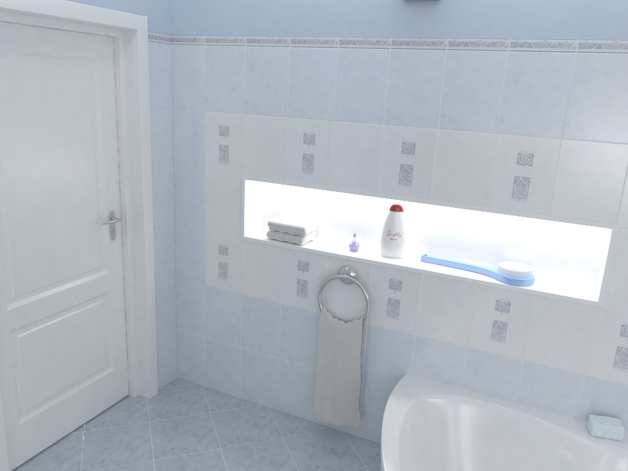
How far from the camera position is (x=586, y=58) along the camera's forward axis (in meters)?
2.12

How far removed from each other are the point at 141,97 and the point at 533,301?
6.97ft

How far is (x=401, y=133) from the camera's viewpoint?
8.19 feet

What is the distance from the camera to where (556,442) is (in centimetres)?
234

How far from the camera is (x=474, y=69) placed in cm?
230

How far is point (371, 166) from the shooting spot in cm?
259

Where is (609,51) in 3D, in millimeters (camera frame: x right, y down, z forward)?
(1132, -703, 2081)

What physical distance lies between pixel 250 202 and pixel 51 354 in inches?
49.3

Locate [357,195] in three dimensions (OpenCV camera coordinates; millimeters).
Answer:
(231, -208, 2860)

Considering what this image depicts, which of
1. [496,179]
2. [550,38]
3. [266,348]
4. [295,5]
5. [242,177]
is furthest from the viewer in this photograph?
[266,348]

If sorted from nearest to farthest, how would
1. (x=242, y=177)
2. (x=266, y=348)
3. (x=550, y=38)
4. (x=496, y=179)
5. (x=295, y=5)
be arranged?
(x=550, y=38) → (x=496, y=179) → (x=295, y=5) → (x=242, y=177) → (x=266, y=348)

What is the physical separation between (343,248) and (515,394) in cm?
108

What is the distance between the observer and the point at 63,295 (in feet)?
8.77

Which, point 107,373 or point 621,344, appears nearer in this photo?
point 621,344

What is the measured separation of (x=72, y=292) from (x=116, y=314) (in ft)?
1.20

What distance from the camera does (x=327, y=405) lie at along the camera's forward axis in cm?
288

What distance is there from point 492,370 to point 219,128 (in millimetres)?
1843

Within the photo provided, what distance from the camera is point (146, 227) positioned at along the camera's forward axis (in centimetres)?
295

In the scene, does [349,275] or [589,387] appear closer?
[589,387]

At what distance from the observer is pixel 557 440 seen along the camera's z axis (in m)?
2.35

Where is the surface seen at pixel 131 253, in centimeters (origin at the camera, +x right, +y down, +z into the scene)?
(-101, 10, 300)

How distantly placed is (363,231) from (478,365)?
874 millimetres

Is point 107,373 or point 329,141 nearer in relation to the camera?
point 329,141
